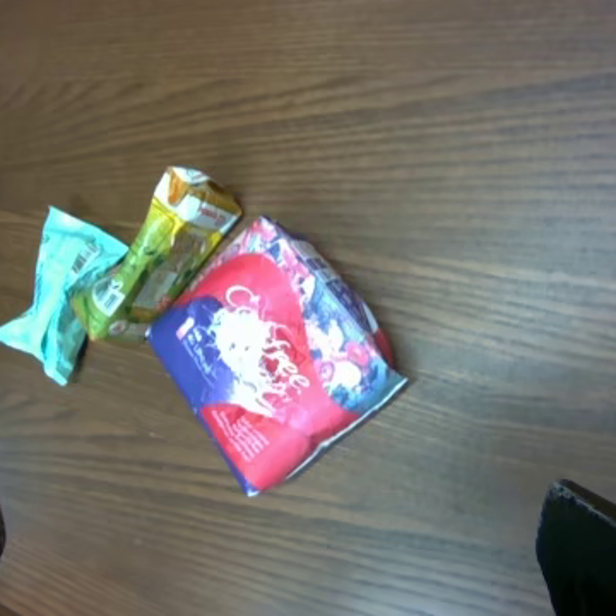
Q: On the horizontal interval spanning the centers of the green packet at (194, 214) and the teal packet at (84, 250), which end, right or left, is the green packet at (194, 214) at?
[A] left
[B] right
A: B
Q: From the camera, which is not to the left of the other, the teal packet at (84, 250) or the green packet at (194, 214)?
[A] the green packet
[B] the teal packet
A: A
